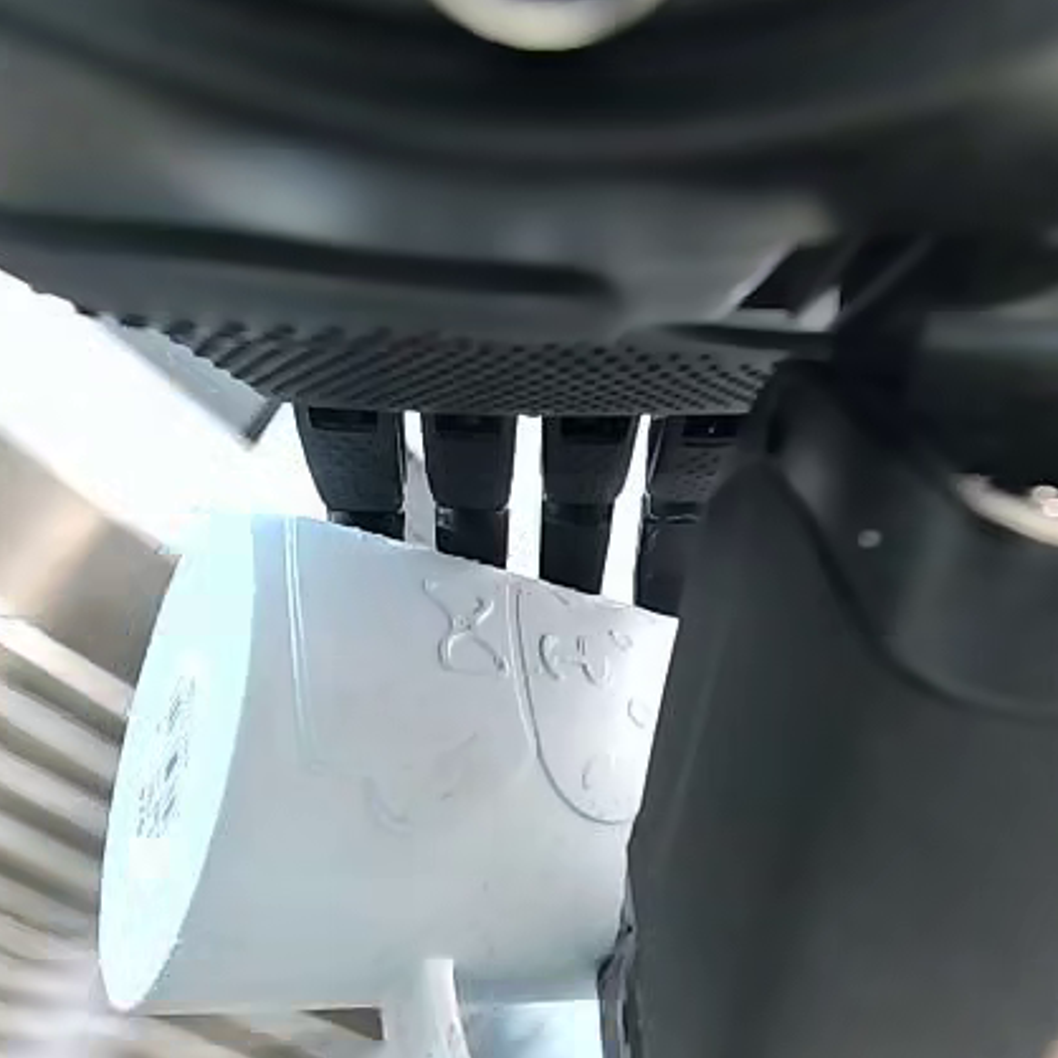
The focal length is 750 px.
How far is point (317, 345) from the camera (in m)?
0.070
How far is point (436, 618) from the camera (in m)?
0.093
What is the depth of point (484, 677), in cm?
9.3
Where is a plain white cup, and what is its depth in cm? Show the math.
Pixel: (388, 745)
Edge pixels: (337, 1006), (425, 549)
Span in the image = sqrt((425 - 337)^2 + (1006 - 549)^2) = 465 px
Actual span: about 5.7 cm
Distance from the camera = focal length * actual span / span in the image = 750 * 5.7 / 465 = 9.2 cm
